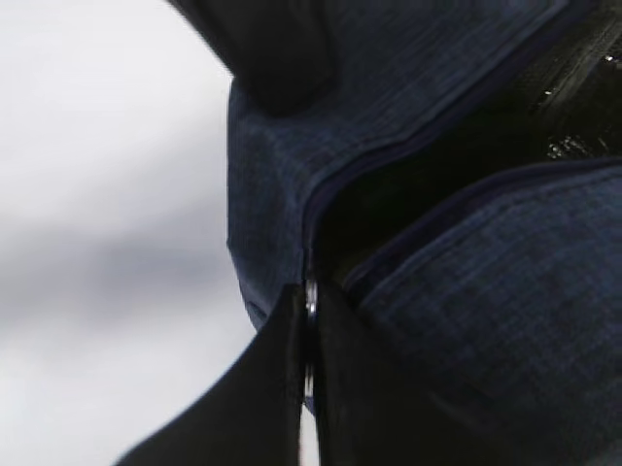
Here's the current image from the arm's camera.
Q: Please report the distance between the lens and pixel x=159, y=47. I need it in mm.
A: 418 millimeters
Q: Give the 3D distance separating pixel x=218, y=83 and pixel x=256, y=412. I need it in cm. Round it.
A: 36 centimeters
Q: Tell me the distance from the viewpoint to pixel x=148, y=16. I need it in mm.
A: 441 millimeters
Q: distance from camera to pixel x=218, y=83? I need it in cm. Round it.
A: 39 centimeters
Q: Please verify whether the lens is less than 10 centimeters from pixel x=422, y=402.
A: Yes
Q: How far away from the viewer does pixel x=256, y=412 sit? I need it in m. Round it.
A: 0.07 meters
